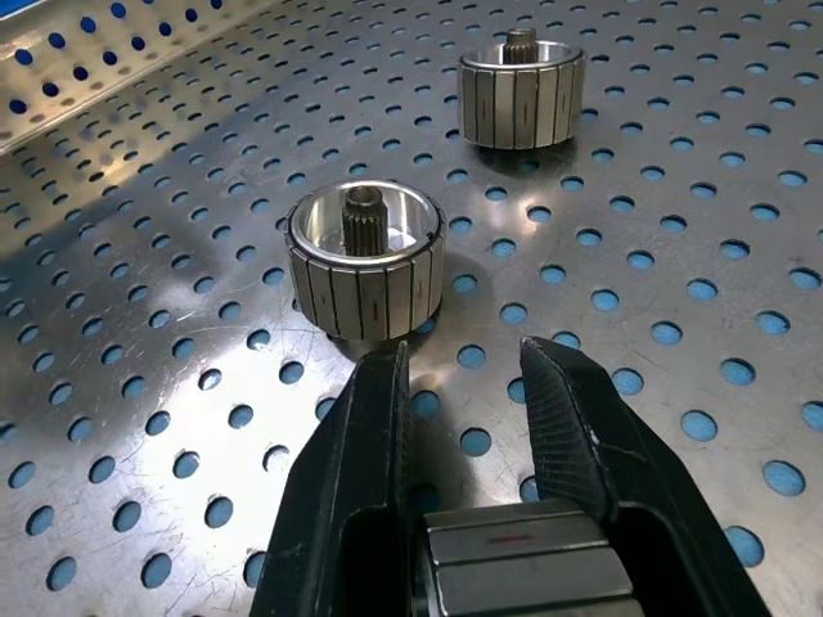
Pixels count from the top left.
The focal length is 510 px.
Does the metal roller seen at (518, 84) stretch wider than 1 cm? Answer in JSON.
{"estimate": true}

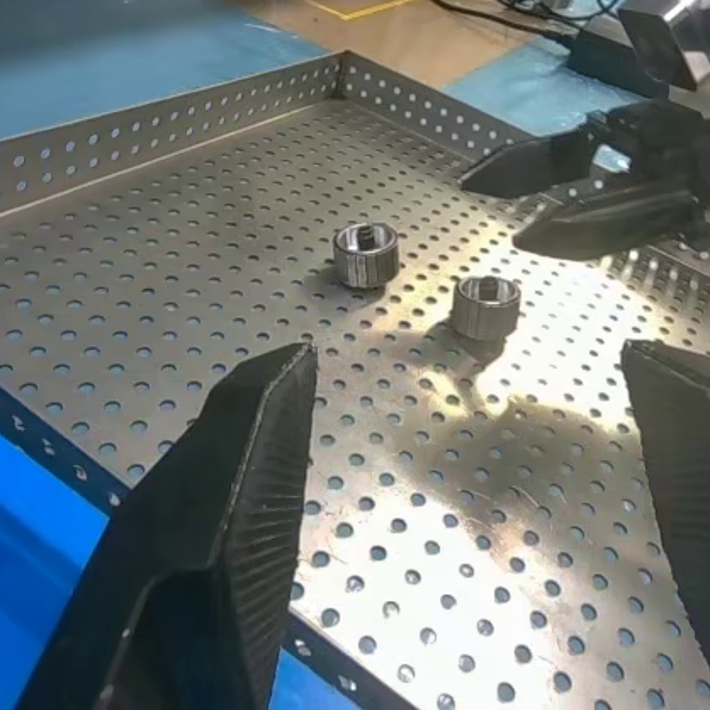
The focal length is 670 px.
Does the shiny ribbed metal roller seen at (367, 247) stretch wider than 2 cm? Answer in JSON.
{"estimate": true}

